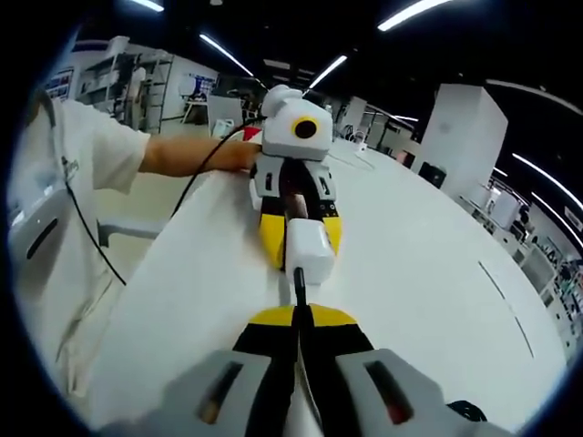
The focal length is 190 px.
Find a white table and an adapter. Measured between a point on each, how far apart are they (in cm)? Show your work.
White table: pixel (428, 264), depth ≈ 24.2 cm
Adapter: pixel (310, 251), depth ≈ 14.9 cm
Gap in the image plane ≈ 18.9 cm
Depth gap = 24.2 − 14.9 = 9.3 cm
Distance = √(gap in the image plane² + depth gap²) = √(18.9² + 9.3²) = 21.1 cm
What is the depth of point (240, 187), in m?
0.282
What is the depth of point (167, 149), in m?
0.282
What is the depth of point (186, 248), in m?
0.152
